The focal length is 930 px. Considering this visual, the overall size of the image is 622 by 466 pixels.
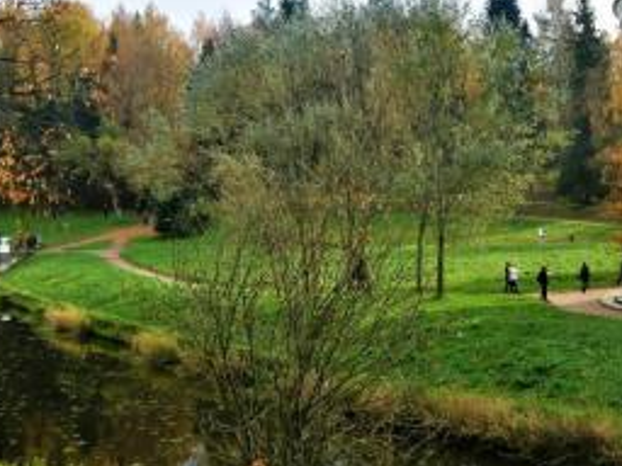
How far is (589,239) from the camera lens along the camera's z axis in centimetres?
4089

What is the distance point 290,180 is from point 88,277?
1042 inches

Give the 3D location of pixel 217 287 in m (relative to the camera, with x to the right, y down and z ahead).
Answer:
(-0.97, 0.58, 10.06)

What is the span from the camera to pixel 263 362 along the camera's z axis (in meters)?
9.79

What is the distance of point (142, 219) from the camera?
60548 millimetres

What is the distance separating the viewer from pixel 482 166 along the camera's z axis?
2361 cm

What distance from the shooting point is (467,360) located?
59.1ft

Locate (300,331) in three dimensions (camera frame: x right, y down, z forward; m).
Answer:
(-0.09, 0.97, 9.26)

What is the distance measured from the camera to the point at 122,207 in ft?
211

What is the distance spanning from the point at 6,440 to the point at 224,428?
8.06 metres

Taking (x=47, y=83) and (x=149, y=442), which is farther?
(x=149, y=442)

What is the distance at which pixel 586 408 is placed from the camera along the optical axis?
14.5 meters

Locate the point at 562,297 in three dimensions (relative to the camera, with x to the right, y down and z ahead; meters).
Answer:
(6.47, 1.66, 23.32)

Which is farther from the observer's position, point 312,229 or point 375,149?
point 375,149

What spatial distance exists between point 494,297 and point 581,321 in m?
5.59

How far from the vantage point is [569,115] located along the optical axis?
5893 centimetres

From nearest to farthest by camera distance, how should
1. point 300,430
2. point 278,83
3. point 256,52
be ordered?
point 300,430 < point 278,83 < point 256,52

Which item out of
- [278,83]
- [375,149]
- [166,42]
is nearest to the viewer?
[375,149]

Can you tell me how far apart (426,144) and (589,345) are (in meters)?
8.38

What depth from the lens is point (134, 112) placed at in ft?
203

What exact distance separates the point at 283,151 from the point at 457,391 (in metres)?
7.08

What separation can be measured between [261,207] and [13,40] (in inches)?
123

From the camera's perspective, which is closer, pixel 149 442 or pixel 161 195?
pixel 149 442
